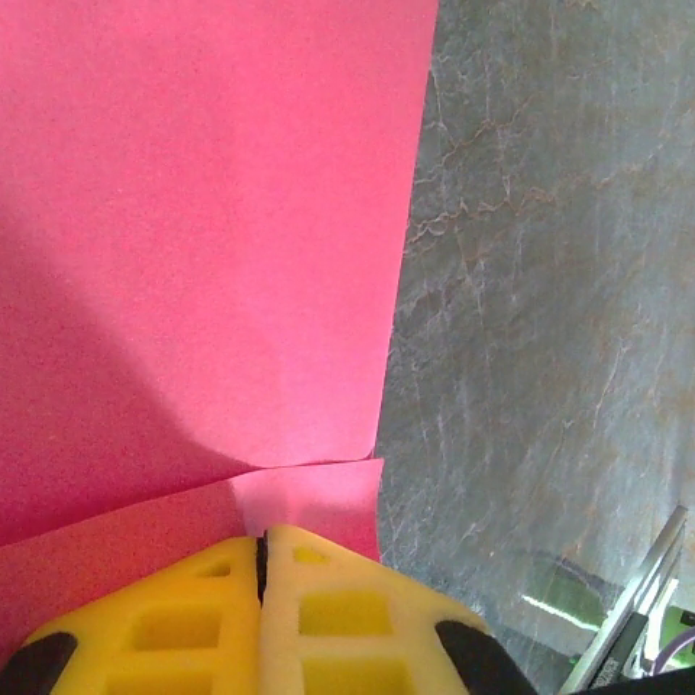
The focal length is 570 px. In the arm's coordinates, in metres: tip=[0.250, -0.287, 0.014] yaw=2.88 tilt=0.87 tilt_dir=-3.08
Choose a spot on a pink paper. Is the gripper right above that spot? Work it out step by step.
Pink paper: at (109, 223)
Spot straight below the gripper: (258, 552)
Error right in the image: about -0.024 m
Error up in the image: about 0.055 m
Image right, in the arm's axes = (cos(yaw), sin(yaw)) = (cos(2.88), sin(2.88)) = (-0.966, 0.259)
Image up, in the arm's axes = (-sin(yaw), cos(yaw)) = (-0.259, -0.966)
Move = error right * image right + error up * image up = -0.024 * (-0.966, 0.259) + 0.055 * (-0.259, -0.966) = (0.009, -0.059) m
New position = tip + move = (0.250, -0.287) + (0.009, -0.059) = (0.259, -0.346) m
Distance to move = sqrt(0.009^2 + (-0.059)^2) = 0.060 m
Lined up (within 0.02 m)? 0.060 >= 0.02, so no
